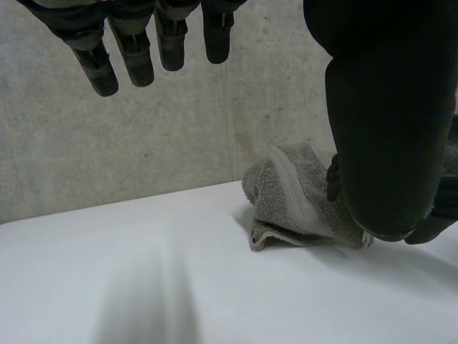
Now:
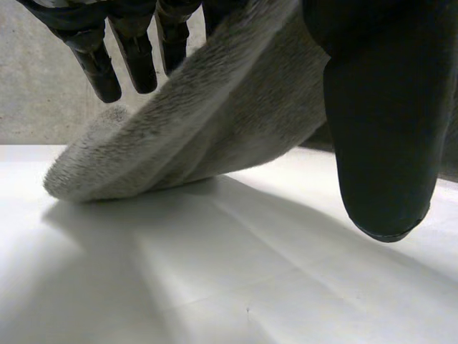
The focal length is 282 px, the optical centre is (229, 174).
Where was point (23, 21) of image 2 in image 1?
[181, 96]
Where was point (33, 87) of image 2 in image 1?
[190, 144]
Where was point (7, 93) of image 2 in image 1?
[174, 153]
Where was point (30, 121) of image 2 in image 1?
[190, 171]
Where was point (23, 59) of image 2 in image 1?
[182, 125]
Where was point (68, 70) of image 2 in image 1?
[212, 125]
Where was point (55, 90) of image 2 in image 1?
[205, 143]
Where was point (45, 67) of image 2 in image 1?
[197, 127]
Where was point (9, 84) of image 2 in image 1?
[175, 146]
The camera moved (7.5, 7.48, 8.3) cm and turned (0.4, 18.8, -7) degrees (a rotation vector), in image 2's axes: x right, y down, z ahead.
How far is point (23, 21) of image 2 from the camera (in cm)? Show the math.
Same point in image 1: (181, 96)
Lens distortion: small
Corrected for the turn = (181, 96) rotated by (-0.4, -18.8, 7) degrees = (88, 77)
Shift in x = 88 - 23 = 65 px
Pixels from centre = 88 - 229 = -141 px
Depth = (focal length * move right - pixels from centre * move ahead) / shift = (282 * 7.5 - (-141) * 8.3) / 65 = (2115 - (-1170.3)) / 65 = 3285.3 / 65 = 50.5 cm
